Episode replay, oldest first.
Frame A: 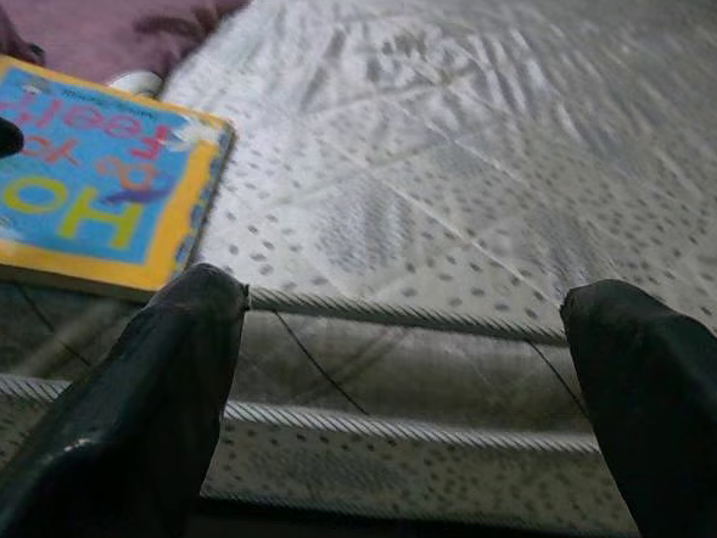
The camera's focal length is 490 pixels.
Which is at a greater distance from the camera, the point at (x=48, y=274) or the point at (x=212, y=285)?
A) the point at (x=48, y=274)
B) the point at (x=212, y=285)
A
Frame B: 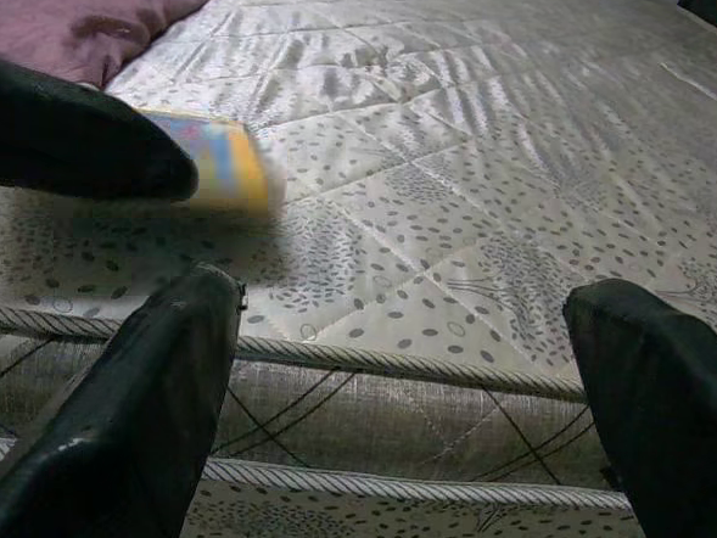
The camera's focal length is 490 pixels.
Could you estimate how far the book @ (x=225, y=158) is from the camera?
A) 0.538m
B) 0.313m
B
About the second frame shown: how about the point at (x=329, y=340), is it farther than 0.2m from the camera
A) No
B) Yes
B
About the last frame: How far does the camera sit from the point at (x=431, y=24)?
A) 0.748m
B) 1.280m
A
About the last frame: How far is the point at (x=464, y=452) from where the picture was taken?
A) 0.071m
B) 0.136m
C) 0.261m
C
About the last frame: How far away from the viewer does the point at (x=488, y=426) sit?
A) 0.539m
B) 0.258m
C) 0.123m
B
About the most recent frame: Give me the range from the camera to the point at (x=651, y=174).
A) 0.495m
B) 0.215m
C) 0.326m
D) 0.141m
A
